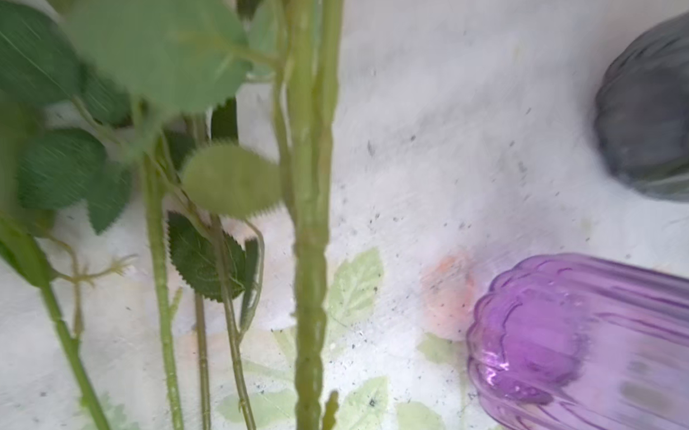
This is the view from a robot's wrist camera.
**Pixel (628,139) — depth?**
252 mm

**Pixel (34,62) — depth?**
157 mm

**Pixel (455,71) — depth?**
245 mm

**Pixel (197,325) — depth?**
190 mm

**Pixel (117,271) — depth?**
181 mm

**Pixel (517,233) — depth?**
249 mm

